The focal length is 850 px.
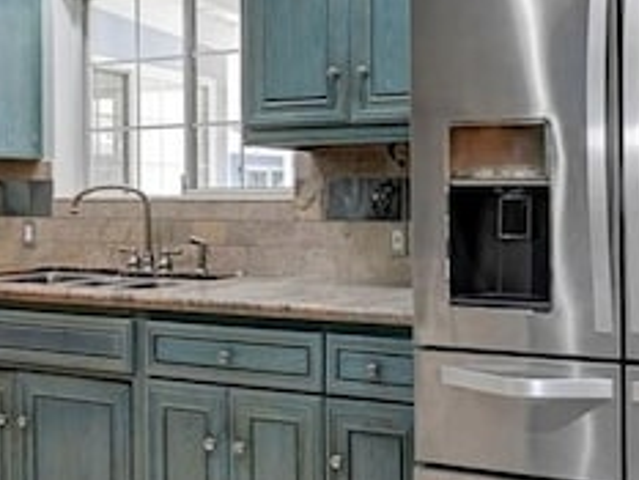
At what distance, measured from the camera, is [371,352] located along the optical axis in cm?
224

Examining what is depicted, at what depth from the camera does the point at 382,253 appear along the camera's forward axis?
3019mm

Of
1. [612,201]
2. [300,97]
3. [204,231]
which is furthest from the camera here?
[204,231]

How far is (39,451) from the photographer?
9.76 ft

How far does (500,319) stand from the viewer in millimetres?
1720

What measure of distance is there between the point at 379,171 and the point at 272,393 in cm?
97

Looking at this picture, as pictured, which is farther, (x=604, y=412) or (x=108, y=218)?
(x=108, y=218)

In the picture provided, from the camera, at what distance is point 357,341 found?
2264 millimetres

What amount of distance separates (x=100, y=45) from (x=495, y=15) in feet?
8.70

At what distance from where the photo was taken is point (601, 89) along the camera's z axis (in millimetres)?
1577

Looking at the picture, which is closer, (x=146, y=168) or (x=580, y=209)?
(x=580, y=209)

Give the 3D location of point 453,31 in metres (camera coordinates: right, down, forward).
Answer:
(0.29, -0.44, 1.78)

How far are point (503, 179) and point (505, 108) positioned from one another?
15 centimetres

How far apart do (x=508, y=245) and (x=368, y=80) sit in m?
1.06

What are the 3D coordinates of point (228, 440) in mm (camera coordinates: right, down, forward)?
(-236, 566, 2501)

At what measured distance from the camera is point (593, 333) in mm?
1598

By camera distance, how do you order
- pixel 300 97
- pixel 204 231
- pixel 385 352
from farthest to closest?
pixel 204 231 → pixel 300 97 → pixel 385 352

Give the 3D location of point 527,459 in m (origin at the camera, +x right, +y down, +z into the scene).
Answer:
(0.43, 0.45, 1.68)

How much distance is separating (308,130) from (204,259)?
869 mm

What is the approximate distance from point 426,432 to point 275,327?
2.28 ft

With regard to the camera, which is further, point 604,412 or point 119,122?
point 119,122

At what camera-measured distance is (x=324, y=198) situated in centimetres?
317

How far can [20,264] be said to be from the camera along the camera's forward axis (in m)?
4.05
